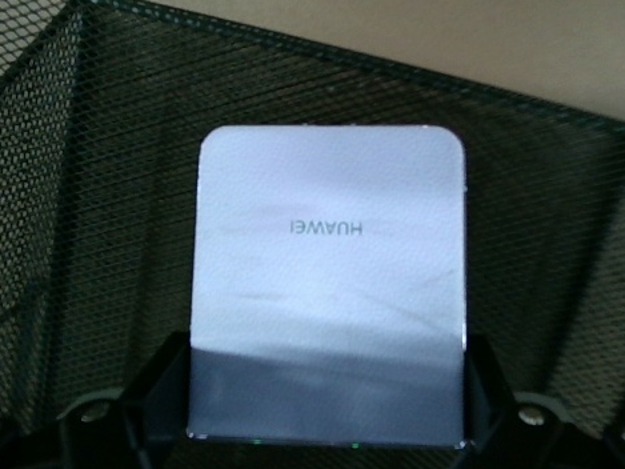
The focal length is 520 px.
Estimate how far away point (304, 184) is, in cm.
14.9
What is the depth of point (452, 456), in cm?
25.4
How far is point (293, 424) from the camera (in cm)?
13.7
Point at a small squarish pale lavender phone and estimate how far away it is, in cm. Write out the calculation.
Position in the image: (331, 244)
Endpoints: (325, 444), (333, 126)
Size in the image = √((333 − 325)² + (444 − 126)²) = 318 px
Actual size ≈ 8.7 cm
Distance = focal length × actual size / size in the image = 520 × 8.7 / 318 = 14.2 cm
